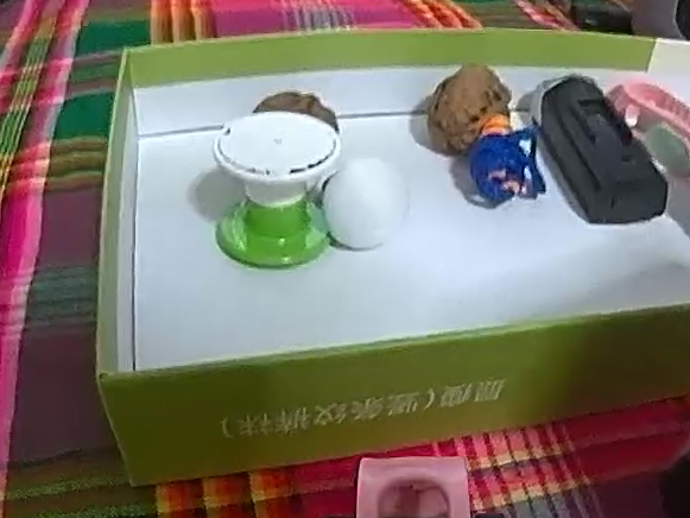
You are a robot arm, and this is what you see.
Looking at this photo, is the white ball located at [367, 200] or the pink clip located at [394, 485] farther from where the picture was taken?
The white ball.

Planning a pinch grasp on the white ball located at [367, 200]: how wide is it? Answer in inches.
0.9 inches.

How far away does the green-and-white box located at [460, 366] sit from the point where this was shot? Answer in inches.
5.6 inches.

